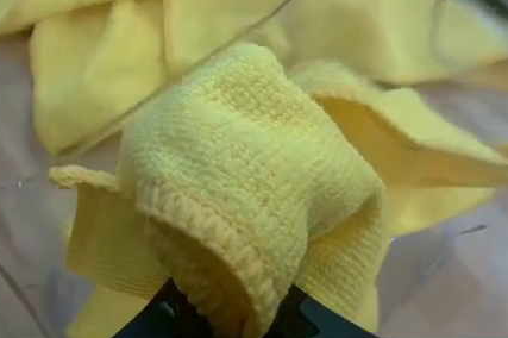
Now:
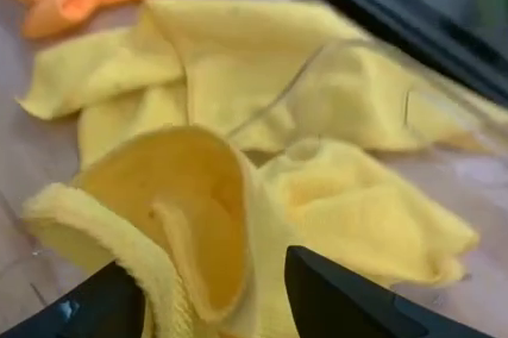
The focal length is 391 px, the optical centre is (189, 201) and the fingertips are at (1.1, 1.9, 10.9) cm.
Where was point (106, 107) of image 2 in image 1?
[65, 23]
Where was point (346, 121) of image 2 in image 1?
[353, 46]
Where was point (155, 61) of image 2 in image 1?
out of view
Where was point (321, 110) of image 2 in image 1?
[324, 31]
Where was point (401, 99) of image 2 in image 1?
[426, 16]
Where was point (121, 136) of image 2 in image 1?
[85, 58]
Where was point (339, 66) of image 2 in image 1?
out of view
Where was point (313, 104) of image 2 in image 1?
[314, 24]
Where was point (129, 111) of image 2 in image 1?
[93, 29]
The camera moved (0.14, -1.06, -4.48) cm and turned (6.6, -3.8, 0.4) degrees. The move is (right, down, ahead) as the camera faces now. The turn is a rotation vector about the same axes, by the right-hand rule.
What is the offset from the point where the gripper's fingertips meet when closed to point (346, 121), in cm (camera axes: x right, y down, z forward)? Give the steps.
Same point in image 1: (353, 46)
Lens distortion: small
With the camera's turn undone = (353, 46) rotated by (-6.6, 3.8, -0.4) degrees = (376, 91)
Parallax in x = 376 - 346 = 30 px
Pixels from centre = 376 - 189 = 187 px
Depth = (focal length * move right - pixels from centre * move ahead) / parallax = (391 * 0.14 - 187 * (-4.48)) / 30 = (54.74 - (-837.76)) / 30 = 892.5 / 30 = 29.8 cm
Right of the camera = (x - centre x) * depth / focal length = (346 - 189) * 29.8 / 391 = 12.0 cm
Down from the camera = (y - centre y) * depth / focal length = (121 - 201) * 29.8 / 391 = -6.1 cm
Offset = (right, down, depth) - fingertips = (12.0, -6.1, 29.8) - (1.1, 1.9, 10.9) = (10.9, -8.0, 18.9) cm
Between the fingers? no
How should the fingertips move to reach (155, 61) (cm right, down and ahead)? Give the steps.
Same point in image 1: out of view, so can't triangulate
Estimated depth: about 33.2 cm
Right of the camera = (x - centre x) * depth / focal length = (155 - 189) * 33.2 / 391 = -2.9 cm
Down from the camera = (y - centre y) * depth / focal length = (61 - 201) * 33.2 / 391 = -11.9 cm
Offset = (right, down, depth) - fingertips = (-2.9, -11.9, 33.2) - (1.1, 1.9, 10.9) = (-4.0, -13.8, 22.3) cm
Between the fingers? no
